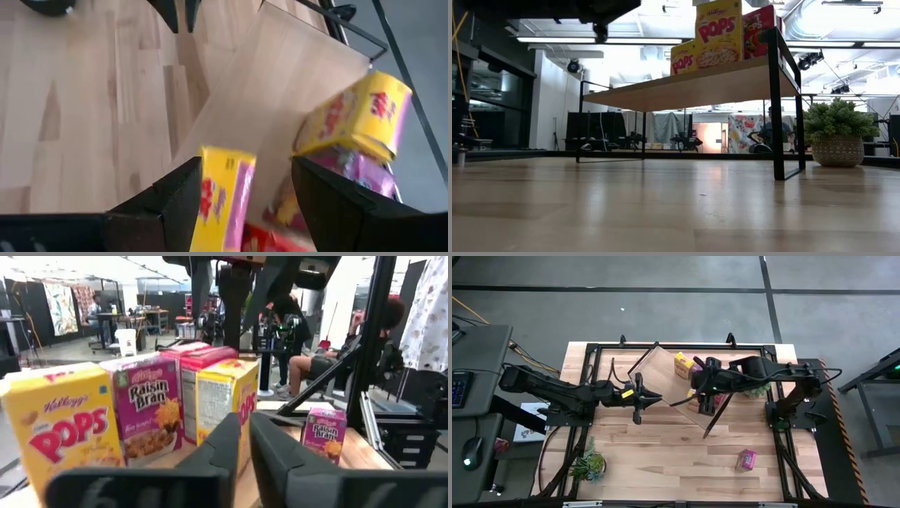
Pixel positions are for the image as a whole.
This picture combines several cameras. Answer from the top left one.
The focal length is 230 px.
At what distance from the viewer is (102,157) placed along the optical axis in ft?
1.281

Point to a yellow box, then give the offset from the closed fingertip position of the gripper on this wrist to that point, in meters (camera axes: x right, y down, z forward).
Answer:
(224, 203), offset (-0.013, 0.031, 0.038)

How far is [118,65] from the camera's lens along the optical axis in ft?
1.450

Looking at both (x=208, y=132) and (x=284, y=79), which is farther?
(x=284, y=79)

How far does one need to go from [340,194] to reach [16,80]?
53.7cm

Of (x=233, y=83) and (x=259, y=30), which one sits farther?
(x=259, y=30)

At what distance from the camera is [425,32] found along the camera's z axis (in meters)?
1.932

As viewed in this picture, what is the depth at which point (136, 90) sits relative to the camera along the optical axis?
435 millimetres

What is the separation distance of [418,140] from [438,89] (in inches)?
20.09

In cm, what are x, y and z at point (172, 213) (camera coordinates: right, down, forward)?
(-1.6, 2.5, 6.6)

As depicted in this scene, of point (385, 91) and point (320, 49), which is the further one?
point (320, 49)

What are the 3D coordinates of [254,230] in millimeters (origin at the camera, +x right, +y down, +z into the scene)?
(21, 81, 177)

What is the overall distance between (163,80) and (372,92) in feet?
1.195

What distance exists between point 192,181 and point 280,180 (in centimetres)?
22.1

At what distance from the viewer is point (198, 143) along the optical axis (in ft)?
0.924

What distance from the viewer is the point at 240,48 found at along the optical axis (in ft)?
1.091

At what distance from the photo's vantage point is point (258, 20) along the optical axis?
351mm

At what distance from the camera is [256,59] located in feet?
1.089
